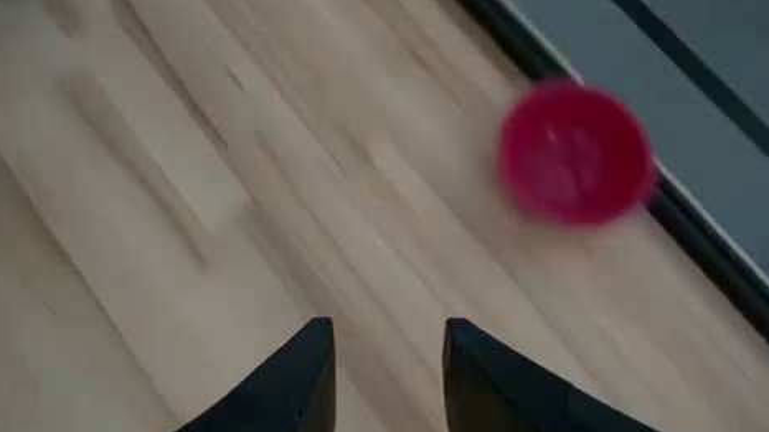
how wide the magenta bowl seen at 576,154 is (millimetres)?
114 mm
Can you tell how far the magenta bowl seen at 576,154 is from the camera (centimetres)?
41.5 cm
